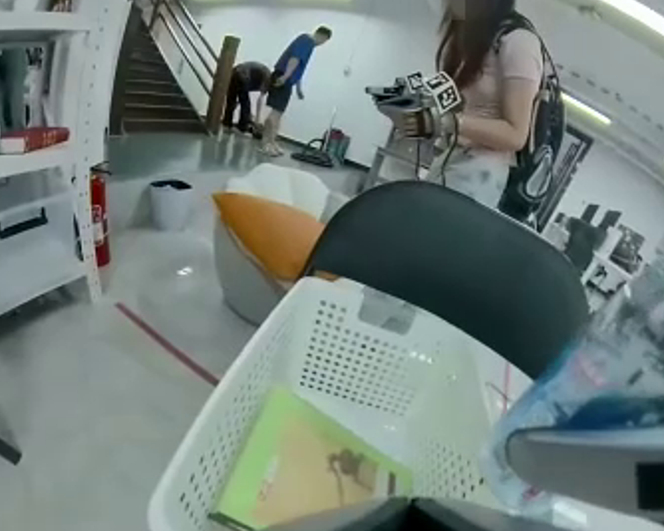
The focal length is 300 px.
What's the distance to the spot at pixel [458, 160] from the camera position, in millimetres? It's about 856 mm away.
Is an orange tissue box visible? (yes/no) no
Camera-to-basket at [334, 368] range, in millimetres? Depth: 458 mm.
